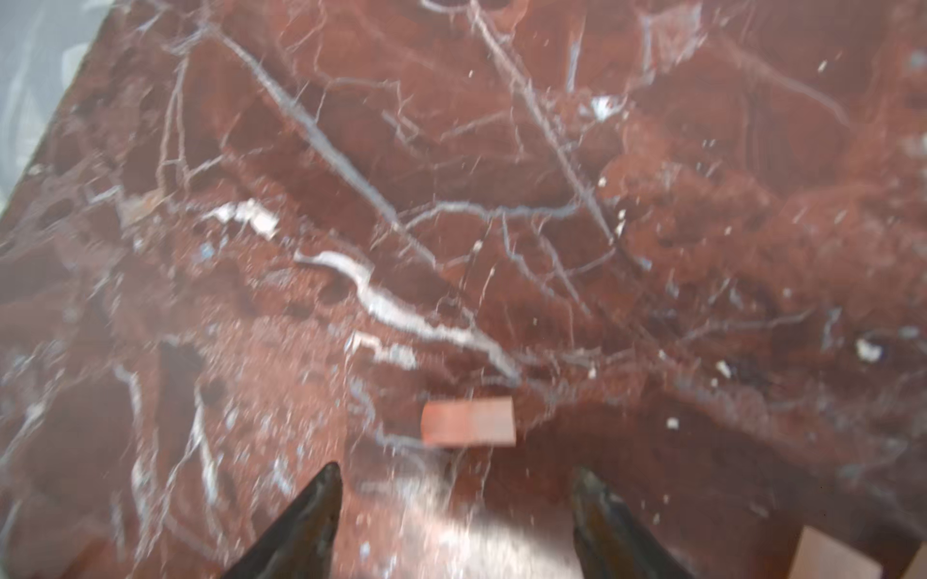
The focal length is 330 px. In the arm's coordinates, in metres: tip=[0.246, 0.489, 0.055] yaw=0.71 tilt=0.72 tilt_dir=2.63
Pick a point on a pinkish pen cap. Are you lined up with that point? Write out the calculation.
Pinkish pen cap: at (469, 421)
Where the gripper would land if lowered vertically: (476, 445)
Gap right in the image ≈ -0.002 m
Gap up in the image ≈ 0.008 m
Image right, in the arm's axes = (cos(yaw), sin(yaw)) = (cos(0.71), sin(0.71)) = (0.758, 0.652)
Image up, in the arm's axes = (-sin(yaw), cos(yaw)) = (-0.652, 0.758)
Move = gap right × image right + gap up × image up = -0.002 × (0.758, 0.652) + 0.008 × (-0.652, 0.758) = (-0.007, 0.005) m
Goal = tip + move = (0.246, 0.489) + (-0.007, 0.005) = (0.239, 0.494) m
Distance to move = √((-0.007)² + 0.005²) = 0.009 m
Lined up (within 0.02 m)? 0.009 < 0.02, so yes
